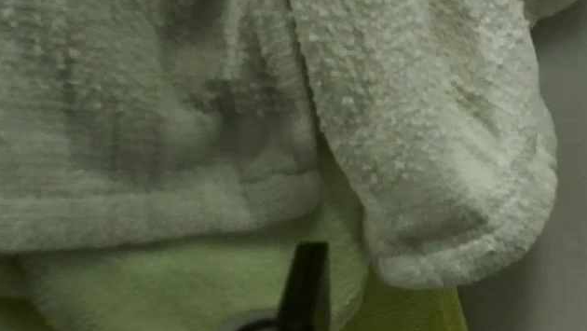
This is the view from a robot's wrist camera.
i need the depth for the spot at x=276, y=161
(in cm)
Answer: ~20 centimeters
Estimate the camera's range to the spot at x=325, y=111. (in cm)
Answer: ~18 centimeters
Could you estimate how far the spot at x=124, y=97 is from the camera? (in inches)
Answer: ~7 inches
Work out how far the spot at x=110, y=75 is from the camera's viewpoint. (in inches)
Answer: ~7 inches
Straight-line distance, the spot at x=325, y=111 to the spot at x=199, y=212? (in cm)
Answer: ~4 centimeters
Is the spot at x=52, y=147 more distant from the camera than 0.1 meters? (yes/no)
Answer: yes
